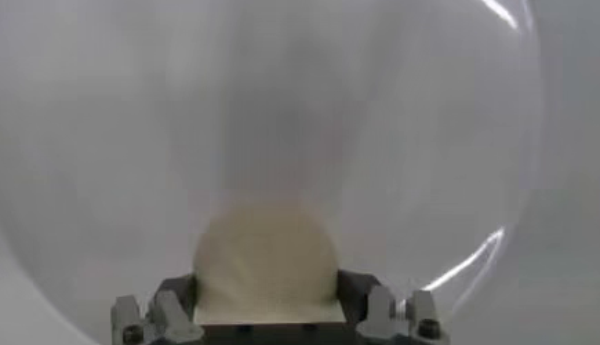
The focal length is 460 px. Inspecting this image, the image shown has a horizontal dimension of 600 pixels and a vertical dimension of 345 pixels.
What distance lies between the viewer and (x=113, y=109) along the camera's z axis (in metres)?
0.25

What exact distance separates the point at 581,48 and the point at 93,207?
1.049ft

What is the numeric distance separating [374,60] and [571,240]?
18.2 centimetres

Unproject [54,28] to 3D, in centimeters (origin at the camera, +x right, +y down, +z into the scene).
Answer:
(-13.0, -7.6, 23.0)

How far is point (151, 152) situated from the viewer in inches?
10.00

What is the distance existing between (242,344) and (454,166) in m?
0.18

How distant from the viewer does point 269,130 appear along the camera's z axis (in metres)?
0.27

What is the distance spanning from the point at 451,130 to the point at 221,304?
0.562ft

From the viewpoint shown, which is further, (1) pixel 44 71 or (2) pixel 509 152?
(2) pixel 509 152

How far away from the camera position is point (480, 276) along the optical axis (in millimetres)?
290

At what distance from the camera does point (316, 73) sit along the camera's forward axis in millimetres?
271

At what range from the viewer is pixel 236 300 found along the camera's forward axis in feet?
0.71

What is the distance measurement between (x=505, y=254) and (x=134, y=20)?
0.889 ft

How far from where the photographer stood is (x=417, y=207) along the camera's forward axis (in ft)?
0.94

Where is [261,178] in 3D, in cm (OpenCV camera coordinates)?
(-2.3, 0.4, 26.9)

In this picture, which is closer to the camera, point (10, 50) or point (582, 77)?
point (10, 50)

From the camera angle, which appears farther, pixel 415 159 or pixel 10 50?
pixel 415 159

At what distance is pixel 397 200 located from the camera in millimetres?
285

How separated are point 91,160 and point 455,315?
244 millimetres

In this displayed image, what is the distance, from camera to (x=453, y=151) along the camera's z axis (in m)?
0.29

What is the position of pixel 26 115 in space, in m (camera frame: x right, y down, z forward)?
(-0.146, -0.031, 0.230)
